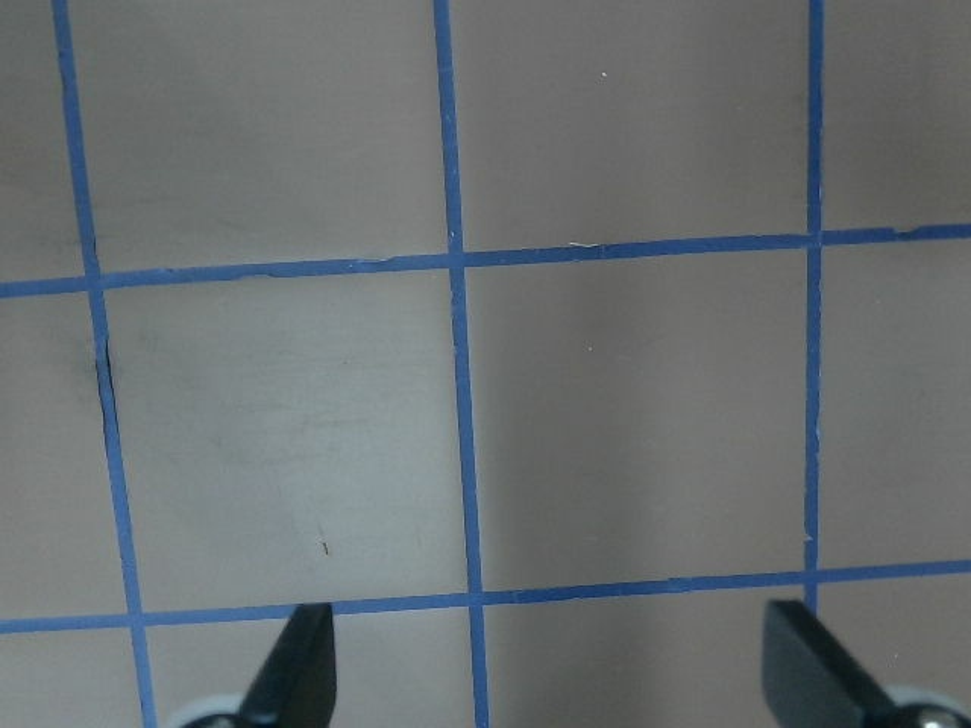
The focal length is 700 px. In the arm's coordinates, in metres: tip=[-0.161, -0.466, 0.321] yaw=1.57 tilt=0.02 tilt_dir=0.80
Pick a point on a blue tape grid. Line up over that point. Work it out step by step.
Blue tape grid: pixel (817, 238)
Going straight down, the gripper lands at: (502, 395)
Error right in the image ≈ 0.213 m
Error up in the image ≈ 0.104 m
Image right, in the arm's axes = (cos(yaw), sin(yaw)) = (cos(1.57), sin(1.57)) = (0.001, 1.000)
Image up, in the arm's axes = (-sin(yaw), cos(yaw)) = (-1.000, 0.001)
Move = error right * image right + error up * image up = 0.213 * (0.001, 1.000) + 0.104 * (-1.000, 0.001) = (-0.104, 0.213) m
Target = tip + move = (-0.161, -0.466) + (-0.104, 0.213) = (-0.265, -0.253) m
Distance to move = sqrt((-0.104)^2 + 0.213^2) = 0.237 m
Lined up before moving (within 0.02 m)? 0.237 >= 0.02, so no
